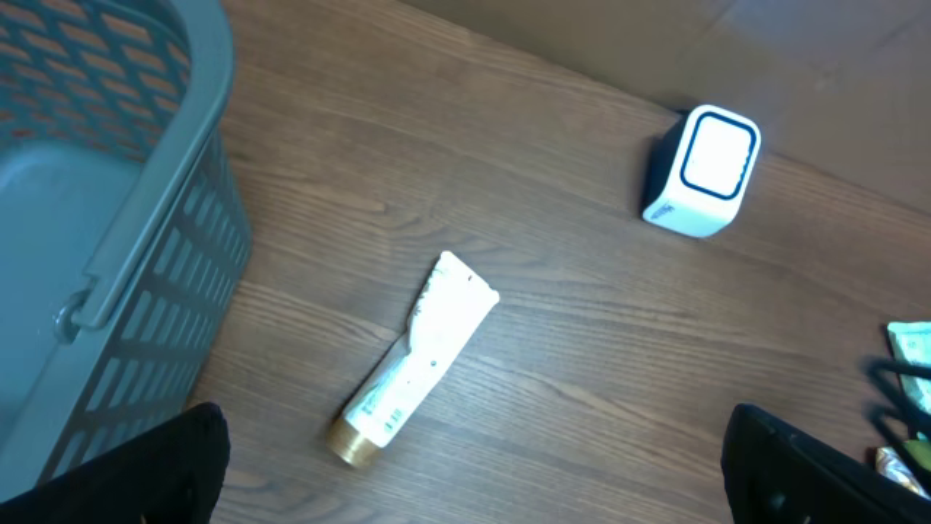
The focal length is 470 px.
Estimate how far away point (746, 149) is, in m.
0.507
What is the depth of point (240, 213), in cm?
36.8
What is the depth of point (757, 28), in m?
0.472
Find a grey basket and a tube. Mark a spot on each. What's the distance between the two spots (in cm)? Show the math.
Grey basket: at (127, 237), depth: about 19.4 cm
Tube: at (457, 300), depth: about 46.3 cm
Offset across the image: about 13.9 cm
Depth offset = 46.3 - 19.4 = 26.9 cm
Straight-line distance = sqrt(offset across the image^2 + depth offset^2) = sqrt(13.9^2 + 26.9^2) = 30.3 cm
